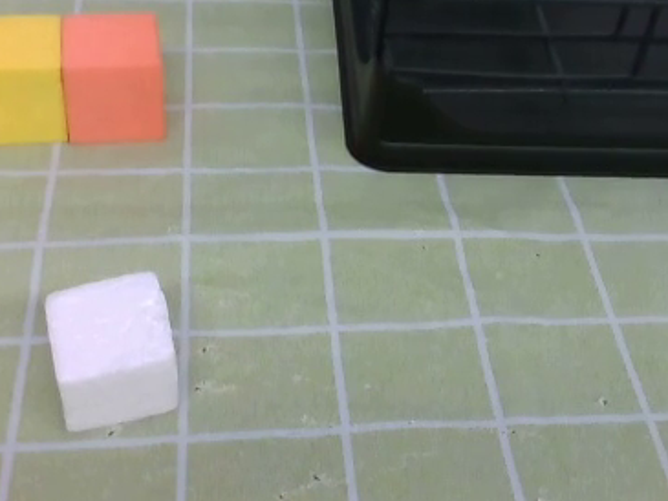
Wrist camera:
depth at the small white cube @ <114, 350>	12.4 inches
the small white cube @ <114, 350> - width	1.3 inches
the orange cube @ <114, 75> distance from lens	16.2 inches
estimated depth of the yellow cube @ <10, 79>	16.0 inches
